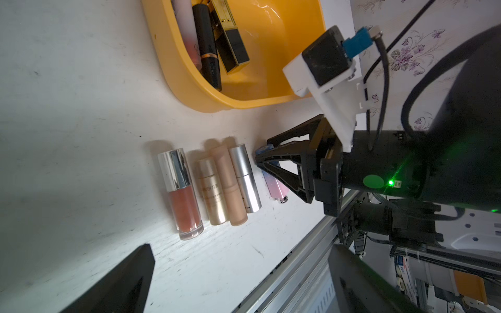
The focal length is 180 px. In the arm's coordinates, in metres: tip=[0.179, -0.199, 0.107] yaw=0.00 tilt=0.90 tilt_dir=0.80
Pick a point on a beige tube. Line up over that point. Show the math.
Beige tube: pixel (230, 187)
Where the gripper would land: (187, 225)
Error right in the image ≈ 0.045 m
Error up in the image ≈ 0.029 m
Image right, in the arm's axes = (cos(yaw), sin(yaw)) = (cos(0.00), sin(0.00)) = (1.000, 0.000)
Image up, in the arm's axes = (-sin(yaw), cos(yaw)) = (0.000, 1.000)
Move = error right * image right + error up * image up = 0.045 * (1.000, 0.000) + 0.029 * (0.000, 1.000) = (0.045, 0.029) m
Target = tip + move = (0.179, -0.199) + (0.045, 0.029) = (0.224, -0.170) m
Distance to move = sqrt(0.045^2 + 0.029^2) = 0.054 m
Lined up to begin with (within 0.02 m)? 0.054 >= 0.02, so no
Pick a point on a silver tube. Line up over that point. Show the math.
Silver tube: pixel (245, 179)
Where the gripper would land: (187, 225)
Error right in the image ≈ 0.064 m
Error up in the image ≈ 0.038 m
Image right, in the arm's axes = (cos(yaw), sin(yaw)) = (cos(0.00), sin(0.00)) = (1.000, 0.000)
Image up, in the arm's axes = (-sin(yaw), cos(yaw)) = (0.000, 1.000)
Move = error right * image right + error up * image up = 0.064 * (1.000, 0.000) + 0.038 * (0.000, 1.000) = (0.064, 0.038) m
Target = tip + move = (0.179, -0.199) + (0.064, 0.038) = (0.243, -0.161) m
Distance to move = sqrt(0.064^2 + 0.038^2) = 0.074 m
Lined up to begin with (within 0.02 m)? 0.074 >= 0.02, so no
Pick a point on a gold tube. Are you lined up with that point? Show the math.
Gold tube: pixel (211, 194)
Where the gripper would land: (187, 225)
Error right in the image ≈ 0.024 m
Error up in the image ≈ 0.023 m
Image right, in the arm's axes = (cos(yaw), sin(yaw)) = (cos(0.00), sin(0.00)) = (1.000, 0.000)
Image up, in the arm's axes = (-sin(yaw), cos(yaw)) = (0.000, 1.000)
Move = error right * image right + error up * image up = 0.024 * (1.000, 0.000) + 0.023 * (0.000, 1.000) = (0.024, 0.023) m
Target = tip + move = (0.179, -0.199) + (0.024, 0.023) = (0.203, -0.176) m
Distance to move = sqrt(0.024^2 + 0.023^2) = 0.033 m
Lined up (within 0.02 m)? 0.033 >= 0.02, so no
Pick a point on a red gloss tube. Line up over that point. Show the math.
Red gloss tube: pixel (183, 194)
Where the gripper would land: (187, 225)
Error right in the image ≈ -0.006 m
Error up in the image ≈ 0.025 m
Image right, in the arm's axes = (cos(yaw), sin(yaw)) = (cos(0.00), sin(0.00)) = (1.000, 0.000)
Image up, in the arm's axes = (-sin(yaw), cos(yaw)) = (0.000, 1.000)
Move = error right * image right + error up * image up = -0.006 * (1.000, 0.000) + 0.025 * (0.000, 1.000) = (-0.006, 0.025) m
Target = tip + move = (0.179, -0.199) + (-0.006, 0.025) = (0.173, -0.174) m
Distance to move = sqrt((-0.006)^2 + 0.025^2) = 0.026 m
Lined up to begin with (within 0.02 m)? 0.026 >= 0.02, so no
